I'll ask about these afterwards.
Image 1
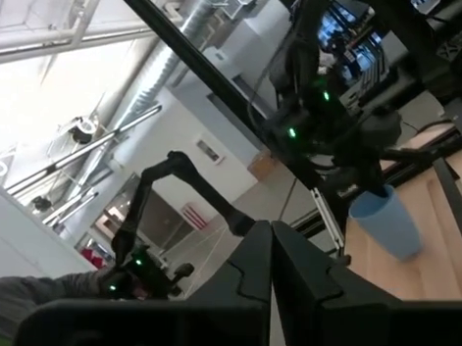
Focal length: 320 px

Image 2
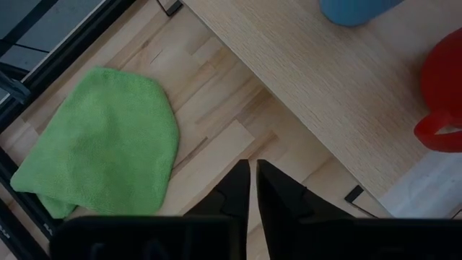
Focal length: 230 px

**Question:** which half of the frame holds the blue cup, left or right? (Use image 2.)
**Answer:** right

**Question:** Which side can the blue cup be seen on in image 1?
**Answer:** right

